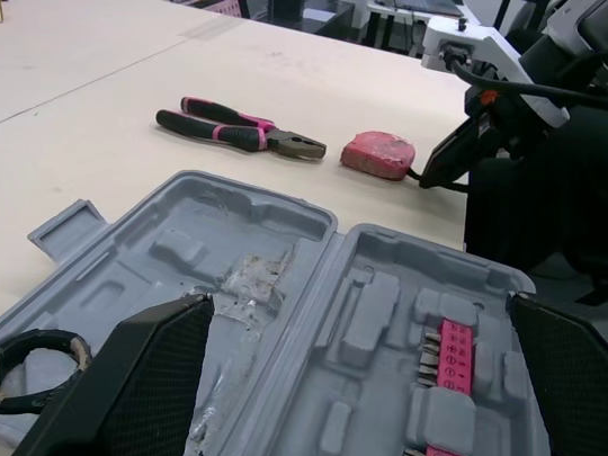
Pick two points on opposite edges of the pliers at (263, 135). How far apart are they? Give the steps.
Physical span ≈ 15.5 cm
Opposite edges: (162, 109), (324, 152)
Span in pixels = √((324 - 162)² + (152 - 109)²) = 168 px
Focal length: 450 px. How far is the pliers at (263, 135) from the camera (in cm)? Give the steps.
Depth = focal length × physical span / span in pixels = 450 × 15.5 / 168 = 41.5 cm
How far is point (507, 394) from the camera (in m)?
0.214
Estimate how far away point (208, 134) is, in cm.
40.1
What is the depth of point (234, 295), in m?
0.254
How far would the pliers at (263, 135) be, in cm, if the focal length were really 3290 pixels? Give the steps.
Depth = focal length × physical span / span in pixels = 3290 × 15.5 / 168 = 303.5 cm
